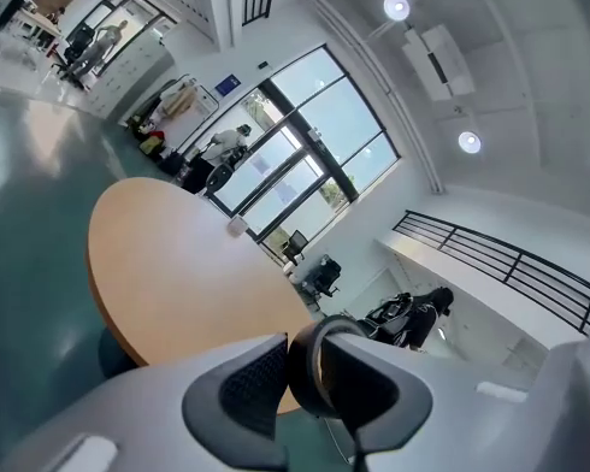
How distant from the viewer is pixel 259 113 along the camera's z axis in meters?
3.775

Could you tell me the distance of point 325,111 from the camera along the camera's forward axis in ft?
13.408

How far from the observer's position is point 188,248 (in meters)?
0.524

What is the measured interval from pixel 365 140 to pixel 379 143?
48.7cm

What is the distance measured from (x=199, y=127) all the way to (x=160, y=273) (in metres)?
3.956

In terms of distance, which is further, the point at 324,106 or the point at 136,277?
the point at 324,106

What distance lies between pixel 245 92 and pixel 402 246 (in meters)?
5.184

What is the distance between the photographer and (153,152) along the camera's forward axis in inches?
107.04

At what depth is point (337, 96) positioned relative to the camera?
4.030 m

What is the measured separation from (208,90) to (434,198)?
6484mm

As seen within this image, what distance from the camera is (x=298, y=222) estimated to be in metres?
4.775

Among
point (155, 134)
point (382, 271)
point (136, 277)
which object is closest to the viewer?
point (136, 277)

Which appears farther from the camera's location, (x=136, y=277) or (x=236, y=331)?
(x=236, y=331)

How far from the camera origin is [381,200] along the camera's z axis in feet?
15.768

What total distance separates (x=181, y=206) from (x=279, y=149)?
3.979 m

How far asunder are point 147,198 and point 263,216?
159.47 inches

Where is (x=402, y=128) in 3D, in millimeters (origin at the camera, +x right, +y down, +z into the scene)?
(2949, -3051, 4242)

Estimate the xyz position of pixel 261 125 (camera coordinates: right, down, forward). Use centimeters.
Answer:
(-77.0, -254.5, 387.0)

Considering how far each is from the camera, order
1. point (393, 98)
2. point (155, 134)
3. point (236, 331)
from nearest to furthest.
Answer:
1. point (236, 331)
2. point (155, 134)
3. point (393, 98)

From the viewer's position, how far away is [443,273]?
300.4cm

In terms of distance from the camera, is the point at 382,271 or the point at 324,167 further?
the point at 382,271

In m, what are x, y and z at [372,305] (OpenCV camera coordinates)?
(2.752, 2.443, 5.861)

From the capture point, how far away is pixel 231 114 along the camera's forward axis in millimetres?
3631
